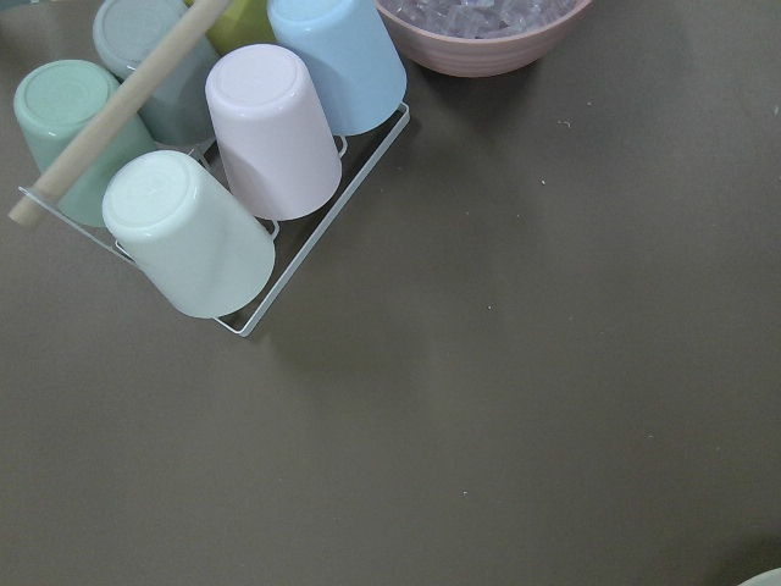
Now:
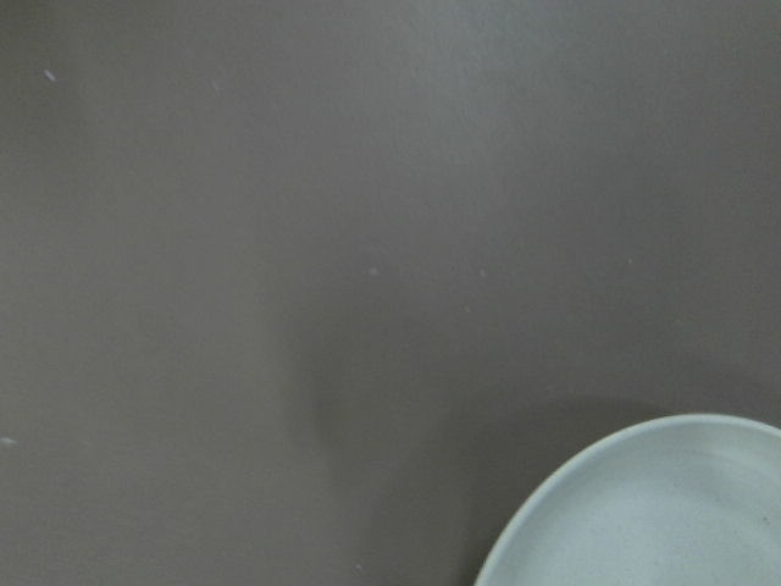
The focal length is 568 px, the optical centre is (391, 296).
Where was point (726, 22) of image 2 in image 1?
out of view
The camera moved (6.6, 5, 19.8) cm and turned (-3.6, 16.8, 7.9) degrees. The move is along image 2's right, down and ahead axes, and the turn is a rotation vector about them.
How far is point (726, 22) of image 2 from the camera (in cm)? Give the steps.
Match in image 1: out of view, so can't triangulate
Estimated depth: about 30.5 cm
